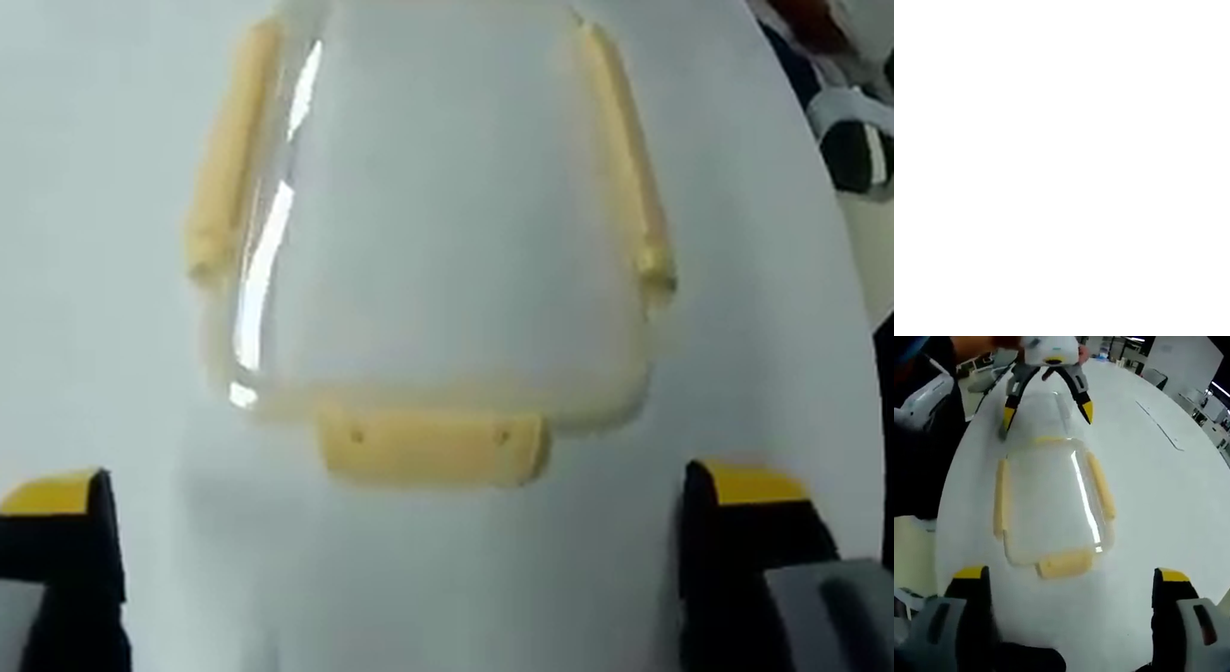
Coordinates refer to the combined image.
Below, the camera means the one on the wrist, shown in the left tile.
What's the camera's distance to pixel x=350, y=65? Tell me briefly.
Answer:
The depth of pixel x=350, y=65 is 18.3 cm.
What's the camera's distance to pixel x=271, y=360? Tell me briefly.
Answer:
The depth of pixel x=271, y=360 is 15.1 cm.
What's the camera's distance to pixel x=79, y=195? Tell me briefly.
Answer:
The depth of pixel x=79, y=195 is 16.1 cm.
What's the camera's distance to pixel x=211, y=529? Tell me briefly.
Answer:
The depth of pixel x=211, y=529 is 13.6 cm.
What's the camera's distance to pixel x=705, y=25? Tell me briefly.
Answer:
The depth of pixel x=705, y=25 is 21.0 cm.
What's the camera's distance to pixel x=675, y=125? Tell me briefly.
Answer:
The depth of pixel x=675, y=125 is 18.7 cm.
